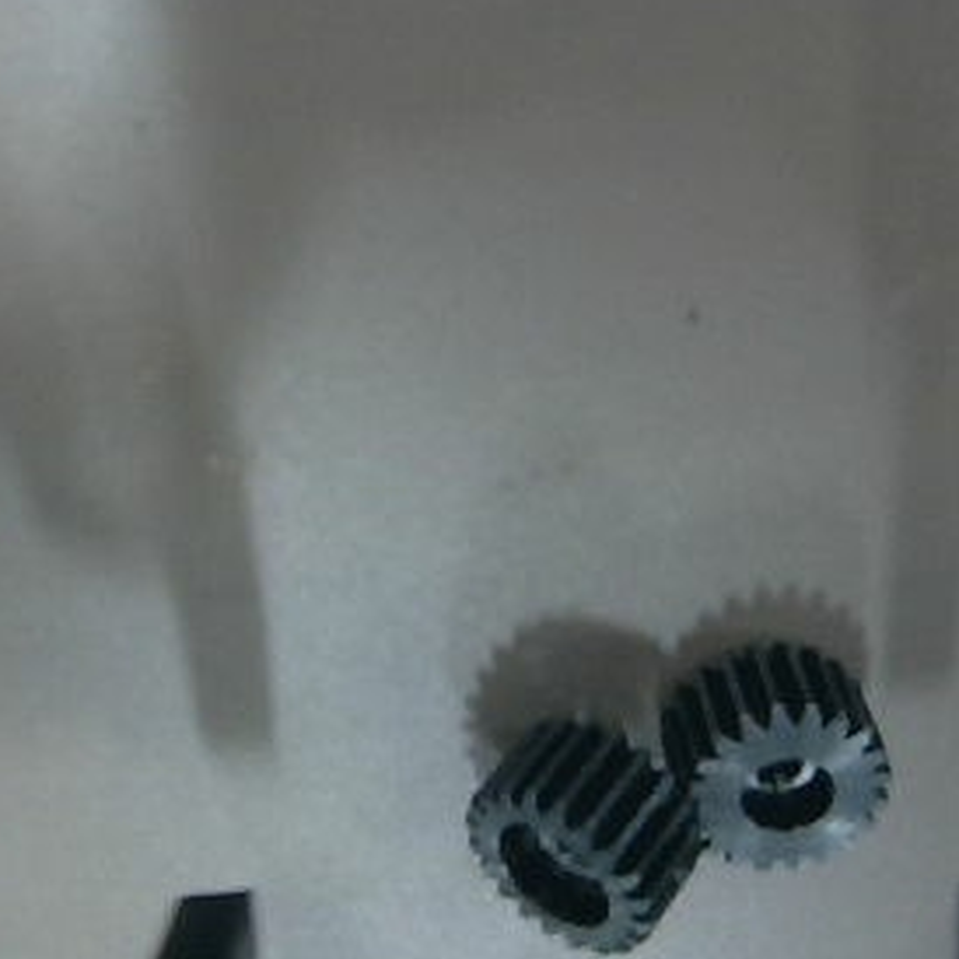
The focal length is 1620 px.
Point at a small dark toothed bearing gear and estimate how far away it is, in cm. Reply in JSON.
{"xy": [582, 827], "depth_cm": 15.8}
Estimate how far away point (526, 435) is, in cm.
15.3
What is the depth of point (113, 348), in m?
0.145
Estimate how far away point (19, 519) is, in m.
0.152
